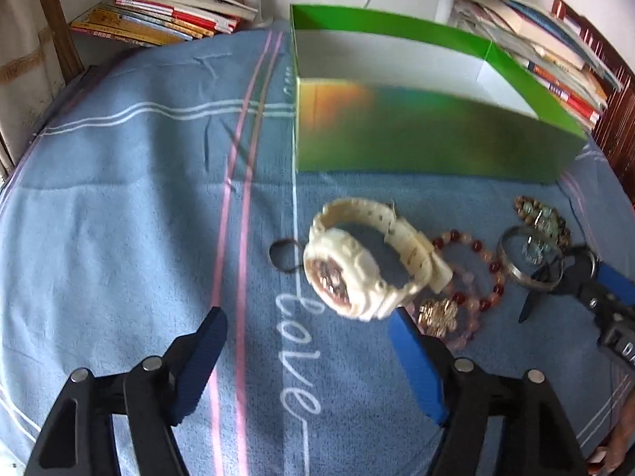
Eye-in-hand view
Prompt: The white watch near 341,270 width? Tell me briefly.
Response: Around 6.2 centimeters across.

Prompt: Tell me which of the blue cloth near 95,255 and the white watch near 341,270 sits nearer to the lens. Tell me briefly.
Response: The white watch, I think.

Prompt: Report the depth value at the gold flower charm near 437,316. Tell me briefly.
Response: About 12.7 centimeters from the camera.

